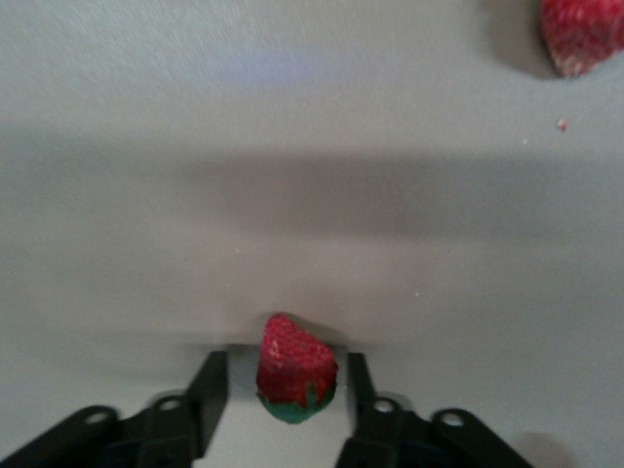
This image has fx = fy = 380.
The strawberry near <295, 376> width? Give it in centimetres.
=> The estimated width of the strawberry near <295, 376> is 2.9 cm.
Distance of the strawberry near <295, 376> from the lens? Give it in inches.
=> The range from the camera to the strawberry near <295, 376> is 5.4 in.
